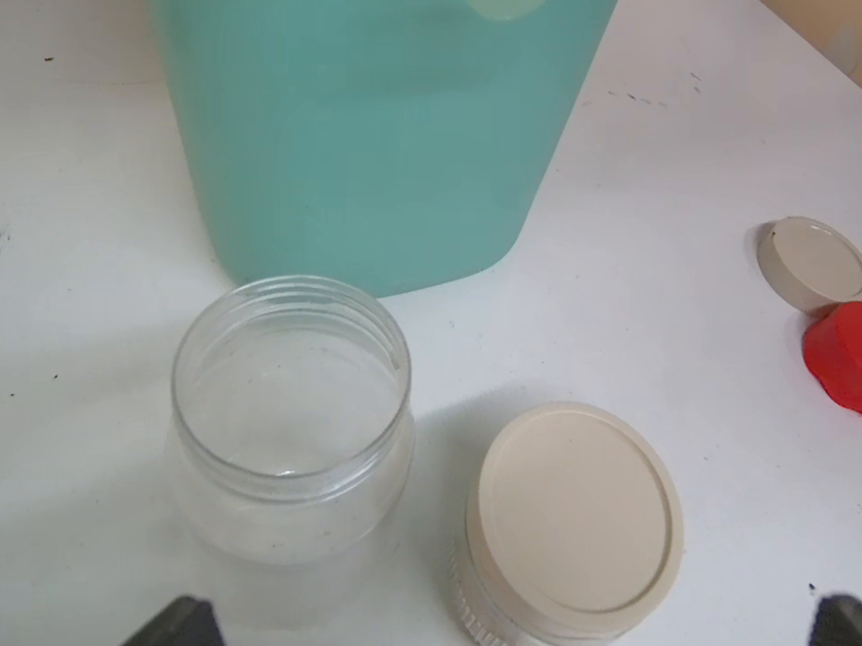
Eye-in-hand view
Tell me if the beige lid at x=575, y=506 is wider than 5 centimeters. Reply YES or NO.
YES
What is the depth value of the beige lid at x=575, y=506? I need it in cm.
22.0 centimeters
